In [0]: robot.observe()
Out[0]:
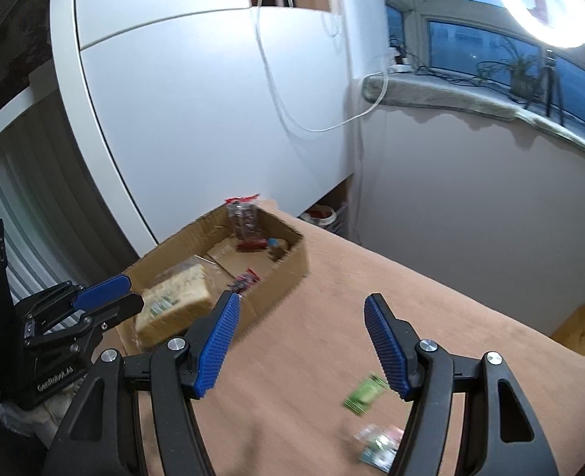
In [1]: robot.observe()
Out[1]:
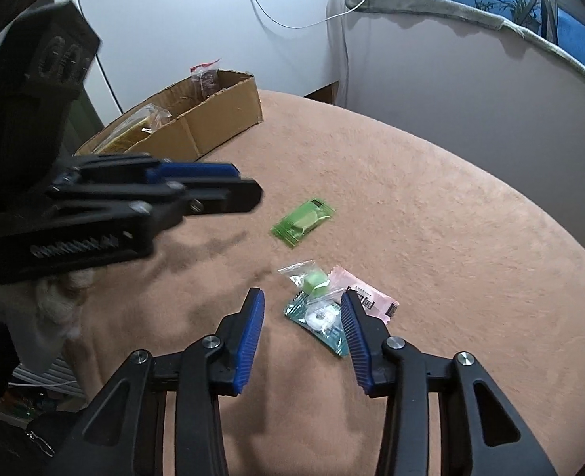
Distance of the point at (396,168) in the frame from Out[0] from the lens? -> ~657 mm
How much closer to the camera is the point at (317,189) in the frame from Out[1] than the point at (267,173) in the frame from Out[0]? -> 309 mm
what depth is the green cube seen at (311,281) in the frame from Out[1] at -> ~150 mm
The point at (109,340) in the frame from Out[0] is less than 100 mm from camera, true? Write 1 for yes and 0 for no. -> 0
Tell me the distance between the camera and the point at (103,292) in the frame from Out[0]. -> ~155 mm
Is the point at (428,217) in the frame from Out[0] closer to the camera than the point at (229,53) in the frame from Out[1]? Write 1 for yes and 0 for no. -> 0
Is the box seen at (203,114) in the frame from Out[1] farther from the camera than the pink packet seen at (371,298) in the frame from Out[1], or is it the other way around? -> the box
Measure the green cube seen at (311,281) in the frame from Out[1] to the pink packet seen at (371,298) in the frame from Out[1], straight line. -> ~39 mm
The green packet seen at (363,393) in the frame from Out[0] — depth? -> ~201 mm
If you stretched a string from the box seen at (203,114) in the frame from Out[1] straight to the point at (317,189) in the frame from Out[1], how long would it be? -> ~149 mm
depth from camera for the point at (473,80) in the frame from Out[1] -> ~366 mm
